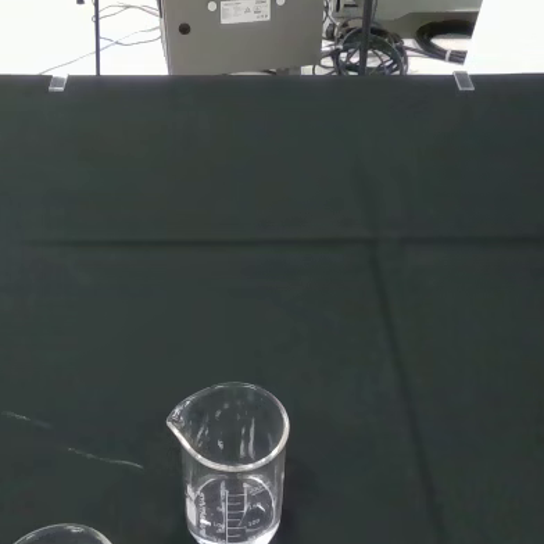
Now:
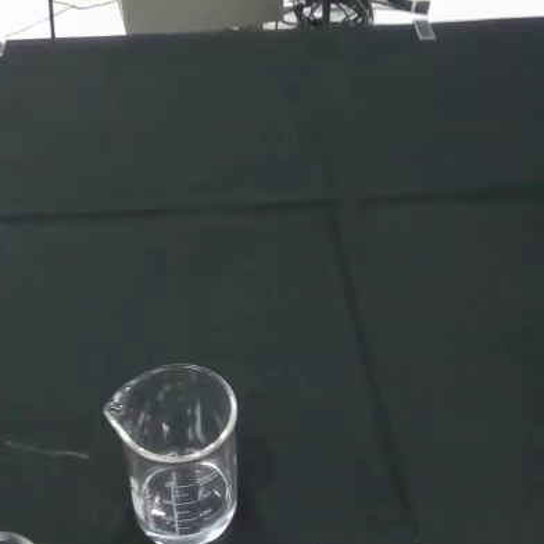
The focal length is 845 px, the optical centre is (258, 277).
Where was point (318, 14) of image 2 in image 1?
[354, 59]
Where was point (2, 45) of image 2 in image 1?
[63, 80]
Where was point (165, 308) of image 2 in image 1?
[216, 333]
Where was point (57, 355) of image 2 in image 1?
[115, 372]
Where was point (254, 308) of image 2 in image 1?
[299, 337]
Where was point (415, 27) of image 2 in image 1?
[455, 78]
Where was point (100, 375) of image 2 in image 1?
[155, 392]
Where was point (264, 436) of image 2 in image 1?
[307, 456]
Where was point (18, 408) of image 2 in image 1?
[79, 419]
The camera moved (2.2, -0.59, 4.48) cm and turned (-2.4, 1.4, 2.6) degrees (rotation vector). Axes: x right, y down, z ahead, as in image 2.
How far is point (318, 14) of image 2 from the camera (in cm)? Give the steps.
In image 1: (354, 59)
Lens distortion: small
With the camera's turn undone = (354, 59) rotated by (2.4, -1.4, -2.6) degrees = (323, 18)
Shift in x = 323 − 318 = 5 px, too small to triangulate
Depth ≈ 267.8 cm
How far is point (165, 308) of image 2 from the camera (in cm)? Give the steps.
In image 1: (216, 333)
Lens distortion: small
With the camera's turn undone = (216, 333) rotated by (2.4, -1.4, -2.6) degrees = (197, 300)
Shift in x = 197 − 165 = 32 px
Pixels from centre = 197 − 258 = -61 px
Depth = (focal length × move right − pixels from centre × move ahead) / shift = (845 × 2.2 − (-61) × 4.48) / 32 = (1859 − (-273.28)) / 32 = 2132.28 / 32 = 66.6 cm
